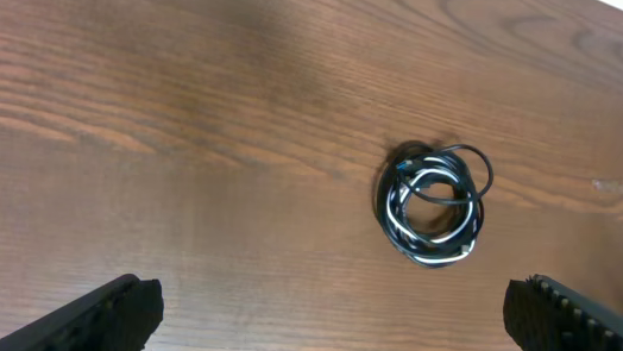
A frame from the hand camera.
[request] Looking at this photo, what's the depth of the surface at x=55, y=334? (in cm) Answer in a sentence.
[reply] Along the camera's viewing axis, the surface at x=55, y=334 is 6.8 cm out.
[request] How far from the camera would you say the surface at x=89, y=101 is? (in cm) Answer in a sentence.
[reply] From the viewpoint of this photo, the surface at x=89, y=101 is 33.5 cm away.
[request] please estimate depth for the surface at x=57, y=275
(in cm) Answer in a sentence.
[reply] Along the camera's viewing axis, the surface at x=57, y=275 is 31.1 cm out.
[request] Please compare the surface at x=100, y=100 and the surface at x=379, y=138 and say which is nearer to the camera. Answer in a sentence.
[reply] For the surface at x=100, y=100 versus the surface at x=379, y=138, closer to the camera is the surface at x=100, y=100.
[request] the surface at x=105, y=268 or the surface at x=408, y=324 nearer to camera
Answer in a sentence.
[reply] In the depth comparison of the surface at x=105, y=268 and the surface at x=408, y=324, the closer one is the surface at x=105, y=268.
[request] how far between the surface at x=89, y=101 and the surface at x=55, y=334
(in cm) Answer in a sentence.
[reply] The segment joining the surface at x=89, y=101 and the surface at x=55, y=334 has a length of 31.6 cm.
